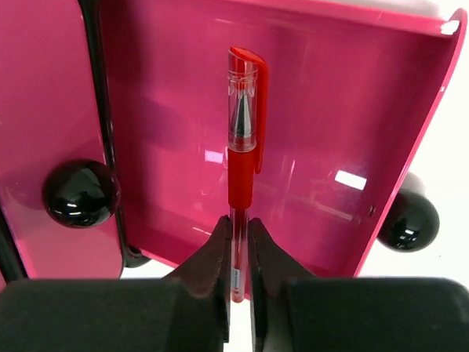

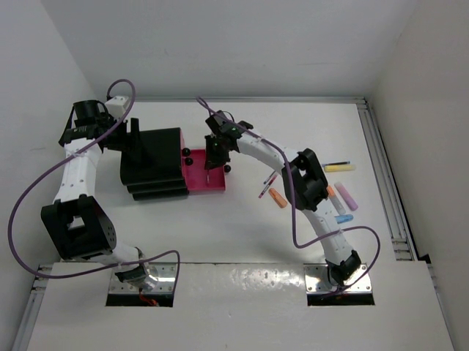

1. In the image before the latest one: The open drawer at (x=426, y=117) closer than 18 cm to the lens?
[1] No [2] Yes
[2]
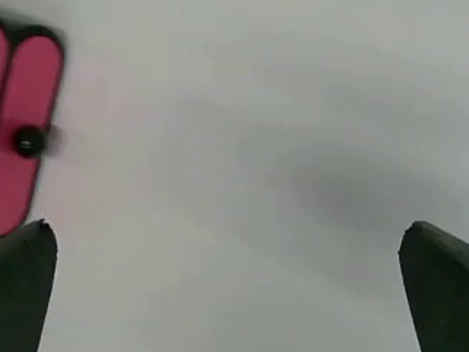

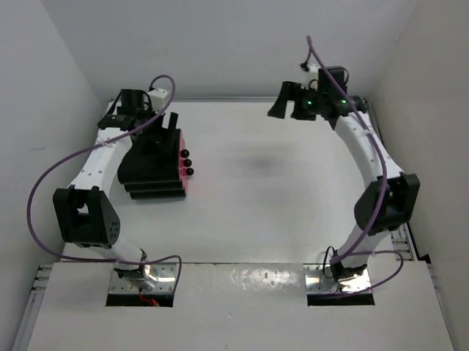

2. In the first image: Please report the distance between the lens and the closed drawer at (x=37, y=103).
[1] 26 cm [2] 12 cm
[2]
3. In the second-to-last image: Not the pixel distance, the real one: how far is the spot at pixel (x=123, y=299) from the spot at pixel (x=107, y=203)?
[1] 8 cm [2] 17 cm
[1]
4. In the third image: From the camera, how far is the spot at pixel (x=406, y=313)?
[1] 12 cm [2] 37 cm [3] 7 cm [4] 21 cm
[2]
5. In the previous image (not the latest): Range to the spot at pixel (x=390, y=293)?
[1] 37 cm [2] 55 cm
[1]
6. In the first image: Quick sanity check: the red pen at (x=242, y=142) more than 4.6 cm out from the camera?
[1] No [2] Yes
[2]
